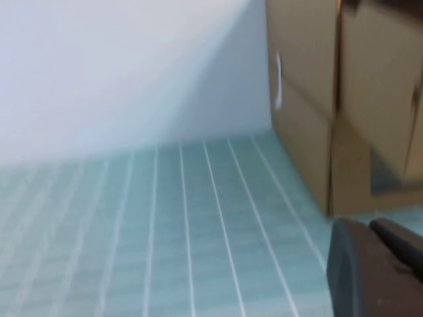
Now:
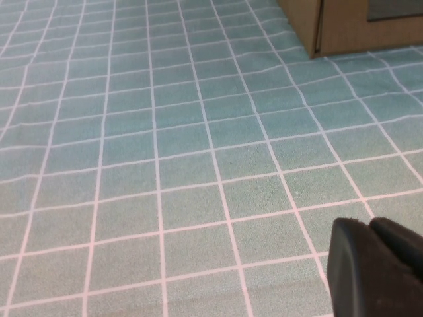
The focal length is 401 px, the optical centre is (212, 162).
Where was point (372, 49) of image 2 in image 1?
[380, 213]
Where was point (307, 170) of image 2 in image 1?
out of view
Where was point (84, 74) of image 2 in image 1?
[132, 237]
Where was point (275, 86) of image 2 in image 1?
[297, 250]
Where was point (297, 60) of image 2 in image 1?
[315, 223]
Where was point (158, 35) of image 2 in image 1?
[193, 196]
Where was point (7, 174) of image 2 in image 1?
out of view
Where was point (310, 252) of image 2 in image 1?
out of view
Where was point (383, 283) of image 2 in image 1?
on the gripper
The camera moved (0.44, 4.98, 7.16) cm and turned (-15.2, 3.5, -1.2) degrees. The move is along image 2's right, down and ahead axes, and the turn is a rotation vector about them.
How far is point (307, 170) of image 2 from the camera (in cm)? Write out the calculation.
Match in image 1: out of view, so can't triangulate
Estimated depth: about 29.6 cm
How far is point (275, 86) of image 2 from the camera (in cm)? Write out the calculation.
Match in image 1: (297, 250)
Lens distortion: small
With the camera's turn undone = (297, 250) rotated by (15.2, -3.5, 1.2) degrees = (269, 143)
Parallax in y = 143 - 86 = 57 px
Pixels from centre = 143 - 162 = -19 px
Depth = (focal length * move down - pixels from centre * move ahead) / parallax = (401 * 4.98 - (-19) * 7.16) / 57 = (1996.98 - (-136.04)) / 57 = 2133.02 / 57 = 37.4 cm
